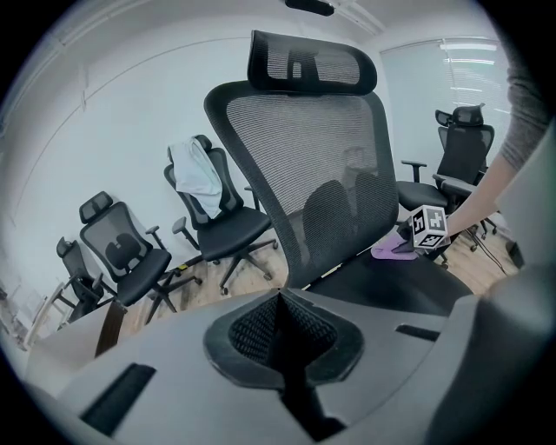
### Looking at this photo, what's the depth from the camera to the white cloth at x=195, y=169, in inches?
Roughly 33.7 in

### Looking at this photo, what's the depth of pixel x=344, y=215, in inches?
Roughly 12.2 in

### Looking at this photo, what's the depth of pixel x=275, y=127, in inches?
Roughly 9.1 in

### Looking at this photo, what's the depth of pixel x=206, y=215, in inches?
Roughly 39.3 in

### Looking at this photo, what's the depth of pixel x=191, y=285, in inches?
Roughly 41.8 in

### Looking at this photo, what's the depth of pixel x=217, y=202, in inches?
Roughly 38.9 in

